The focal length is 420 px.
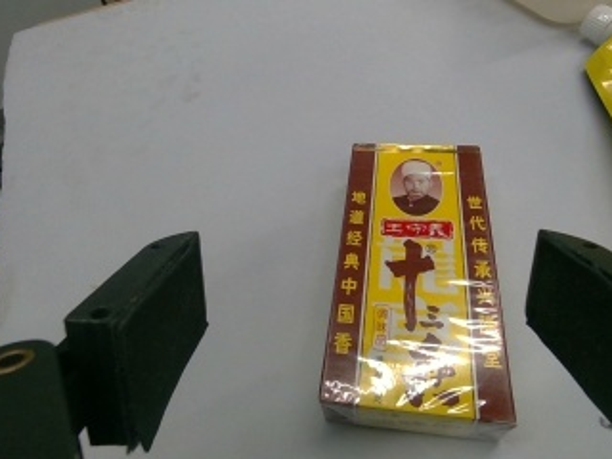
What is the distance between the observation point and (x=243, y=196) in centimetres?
21.9

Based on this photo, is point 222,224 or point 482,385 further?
point 222,224

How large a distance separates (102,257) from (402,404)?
0.513ft

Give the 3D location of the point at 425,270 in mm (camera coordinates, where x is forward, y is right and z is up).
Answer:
(151, 44, -15)

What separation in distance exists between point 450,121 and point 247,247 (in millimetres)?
136

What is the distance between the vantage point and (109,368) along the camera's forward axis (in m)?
0.065

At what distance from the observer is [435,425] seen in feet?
0.424

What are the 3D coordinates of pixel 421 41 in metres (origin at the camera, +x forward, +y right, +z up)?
(0.290, 0.082, 0.134)

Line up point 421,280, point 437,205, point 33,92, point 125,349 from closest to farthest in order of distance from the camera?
point 125,349, point 421,280, point 437,205, point 33,92

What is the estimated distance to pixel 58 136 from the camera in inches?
10.62

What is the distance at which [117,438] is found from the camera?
6.9 centimetres

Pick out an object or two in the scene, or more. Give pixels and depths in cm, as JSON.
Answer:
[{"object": "box", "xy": [417, 316], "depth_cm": 14.1}]

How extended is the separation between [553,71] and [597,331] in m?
0.237

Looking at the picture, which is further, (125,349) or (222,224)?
(222,224)

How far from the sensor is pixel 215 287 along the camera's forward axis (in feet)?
0.612

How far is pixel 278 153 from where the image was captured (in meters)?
0.236

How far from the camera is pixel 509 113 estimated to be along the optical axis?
23.3 cm

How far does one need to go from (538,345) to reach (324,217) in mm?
106
